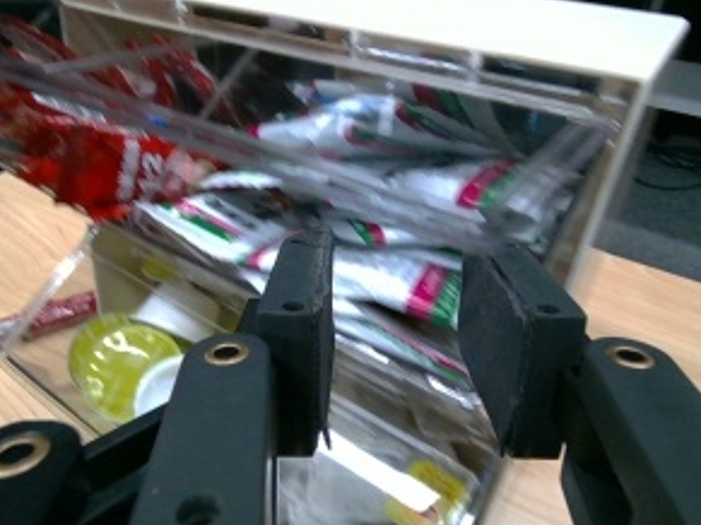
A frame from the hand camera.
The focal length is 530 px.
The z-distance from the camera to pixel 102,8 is 23.8 centimeters.
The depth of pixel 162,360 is 29.1 centimeters.
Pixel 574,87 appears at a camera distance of 14.0 centimeters.
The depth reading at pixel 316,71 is 19.5 centimeters.
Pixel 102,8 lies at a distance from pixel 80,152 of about 11.1 centimeters.
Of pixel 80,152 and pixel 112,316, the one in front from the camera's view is pixel 80,152.
